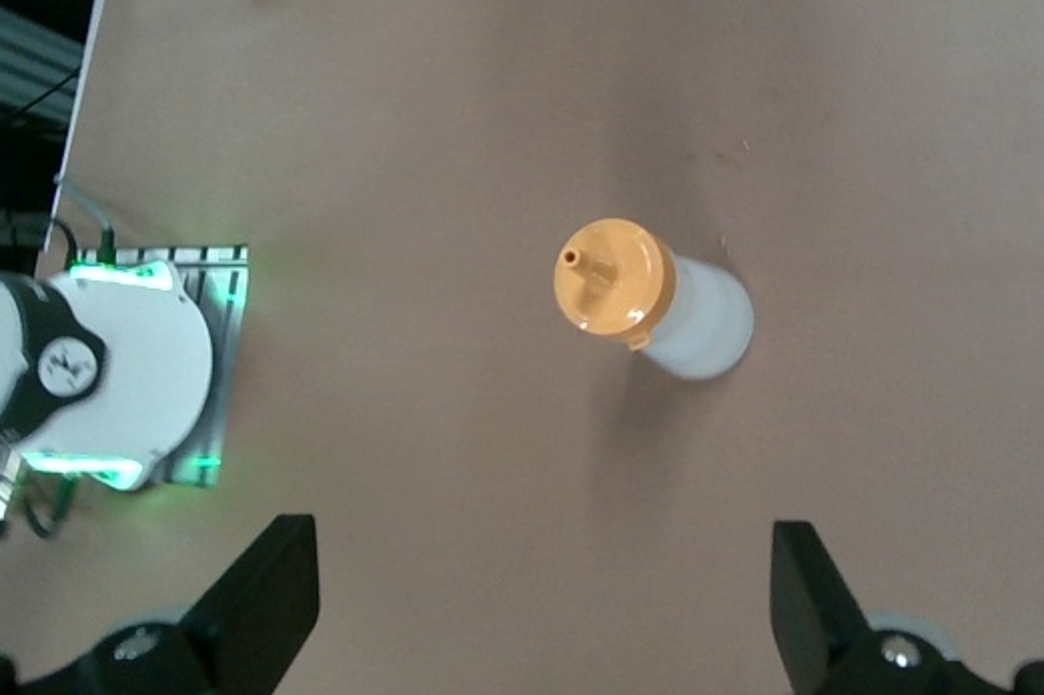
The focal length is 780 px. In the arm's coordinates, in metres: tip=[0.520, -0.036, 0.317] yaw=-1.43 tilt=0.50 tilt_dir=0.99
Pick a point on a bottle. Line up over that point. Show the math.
Bottle: pixel (630, 291)
Where the gripper would land: (788, 457)
Gap right in the image ≈ -0.039 m
Gap up in the image ≈ 0.078 m
Image right, in the arm's axes = (cos(yaw), sin(yaw)) = (cos(-1.43), sin(-1.43)) = (0.140, -0.990)
Image up, in the arm's axes = (-sin(yaw), cos(yaw)) = (0.990, 0.140)
Move = gap right × image right + gap up × image up = -0.039 × (0.140, -0.990) + 0.078 × (0.990, 0.140) = (0.072, 0.050) m
New position = tip + move = (0.520, -0.036) + (0.072, 0.050) = (0.592, 0.014) m
Length of the move = √(0.072² + 0.050²) = 0.088 m
Already lined up (within 0.02 m)? 0.088 ≥ 0.02, so no
